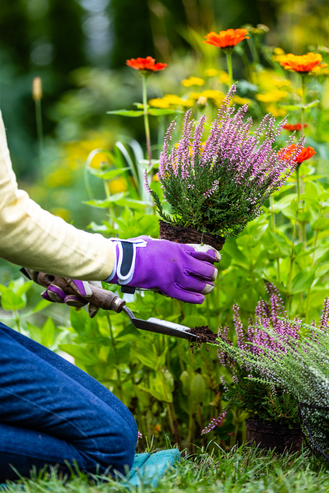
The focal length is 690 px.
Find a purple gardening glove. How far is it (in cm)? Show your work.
Position in the image: (165, 268)
Endpoints: (116, 261), (216, 275)
Apparent size = √((216 − 116)² + (275 − 261)²) = 101 px
Physical size ≈ 16.8 cm
Distance from the camera = focal length × physical size ÷ apparent size = 690 × 16.8 ÷ 101 = 114.8 cm
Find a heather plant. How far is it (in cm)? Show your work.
Position in the image: (222, 170)
Endpoints: (161, 217), (286, 121)
Apparent size = √((286 − 161)² + (217 − 121)²) = 158 px
Physical size ≈ 26.8 cm
Distance from the camera = focal length × physical size ÷ apparent size = 690 × 26.8 ÷ 158 = 117.0 cm
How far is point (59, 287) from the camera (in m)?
1.216
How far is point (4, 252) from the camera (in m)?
1.038
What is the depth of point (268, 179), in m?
1.189
